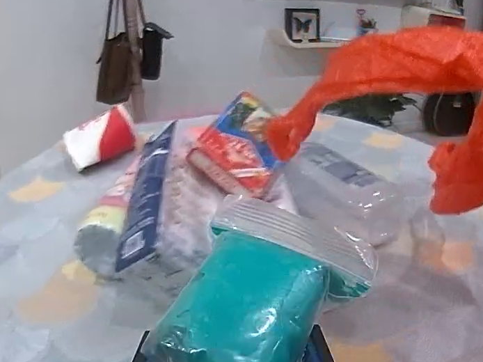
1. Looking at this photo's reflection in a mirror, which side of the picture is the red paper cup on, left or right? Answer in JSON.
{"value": "right"}
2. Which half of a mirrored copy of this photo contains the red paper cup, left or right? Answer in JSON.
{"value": "right"}
